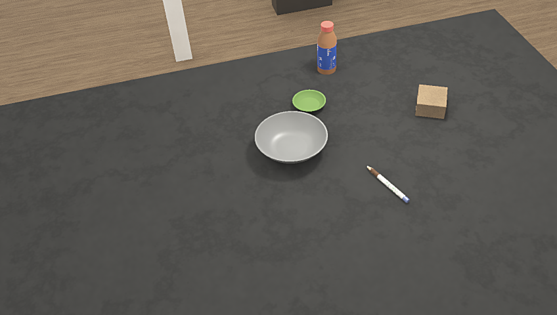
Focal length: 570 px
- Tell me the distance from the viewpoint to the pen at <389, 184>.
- Depth: 1.19 m.
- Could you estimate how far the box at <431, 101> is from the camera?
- 1.32 m, roughly.
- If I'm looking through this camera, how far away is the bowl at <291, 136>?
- Somewhere near 1.31 m.
